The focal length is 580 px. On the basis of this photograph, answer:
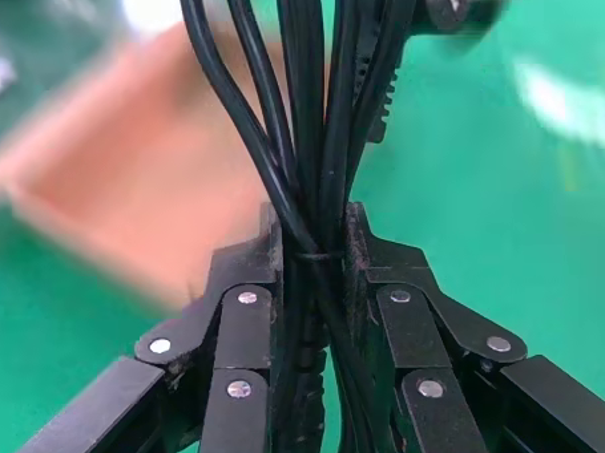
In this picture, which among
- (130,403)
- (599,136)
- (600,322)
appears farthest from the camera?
(599,136)

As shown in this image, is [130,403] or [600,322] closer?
[130,403]

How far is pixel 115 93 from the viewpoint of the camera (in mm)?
435

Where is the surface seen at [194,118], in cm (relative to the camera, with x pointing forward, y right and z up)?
(48.1, -9.1, 9.0)

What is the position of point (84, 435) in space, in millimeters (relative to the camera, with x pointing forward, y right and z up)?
(85, -33, -31)

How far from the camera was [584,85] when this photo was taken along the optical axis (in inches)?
18.75

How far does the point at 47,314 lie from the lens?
395 mm

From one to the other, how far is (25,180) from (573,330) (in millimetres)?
379

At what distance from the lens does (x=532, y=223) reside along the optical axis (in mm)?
409

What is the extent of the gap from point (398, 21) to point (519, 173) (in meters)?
0.328

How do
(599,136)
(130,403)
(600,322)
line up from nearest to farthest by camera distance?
(130,403) → (600,322) → (599,136)

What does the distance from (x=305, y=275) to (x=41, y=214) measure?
0.317 m

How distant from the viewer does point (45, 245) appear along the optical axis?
42.6 cm

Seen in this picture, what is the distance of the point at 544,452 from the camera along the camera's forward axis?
96mm

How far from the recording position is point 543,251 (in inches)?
15.65

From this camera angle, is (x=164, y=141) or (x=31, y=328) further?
(x=164, y=141)

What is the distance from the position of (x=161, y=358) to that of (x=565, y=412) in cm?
6.8

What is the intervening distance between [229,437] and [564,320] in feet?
1.099

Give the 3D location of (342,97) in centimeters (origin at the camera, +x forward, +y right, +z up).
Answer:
(13.8, 0.9, 3.1)

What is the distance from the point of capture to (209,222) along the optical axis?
422 millimetres

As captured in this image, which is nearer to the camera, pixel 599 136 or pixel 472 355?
pixel 472 355

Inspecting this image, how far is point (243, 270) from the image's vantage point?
13.2 cm

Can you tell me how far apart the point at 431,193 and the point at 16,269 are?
0.309 meters
